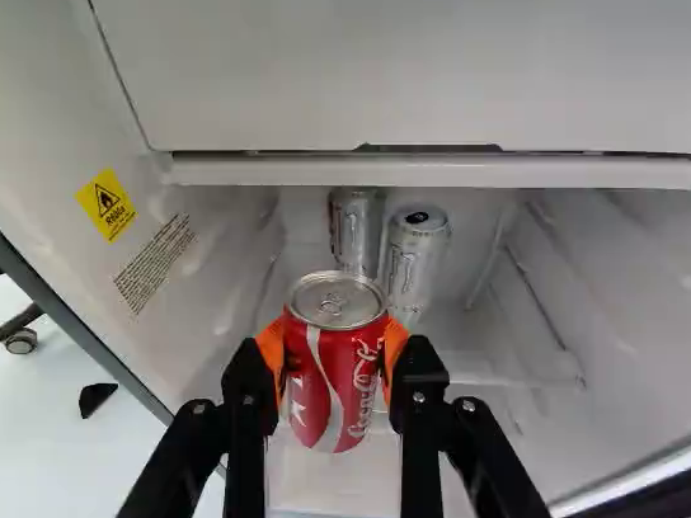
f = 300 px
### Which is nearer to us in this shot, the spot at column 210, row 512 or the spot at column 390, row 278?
The spot at column 390, row 278.

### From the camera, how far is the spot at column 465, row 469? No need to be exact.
112 millimetres.

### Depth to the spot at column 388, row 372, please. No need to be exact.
145 millimetres.

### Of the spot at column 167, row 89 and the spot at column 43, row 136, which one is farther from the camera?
The spot at column 167, row 89.

